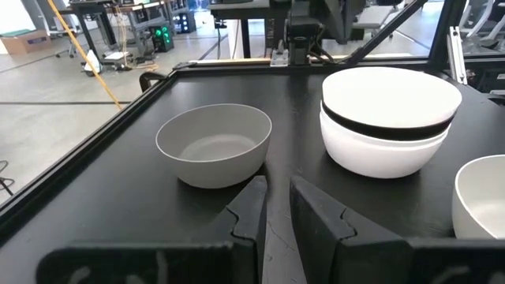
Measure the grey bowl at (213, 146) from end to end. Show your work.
True size: about 15.3 cm
Endpoints: (157, 146), (267, 146)
Apparent size = 267 - 157 = 110 px
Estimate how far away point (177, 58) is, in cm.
462.9
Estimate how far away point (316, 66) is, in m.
0.730
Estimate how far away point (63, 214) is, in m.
0.331
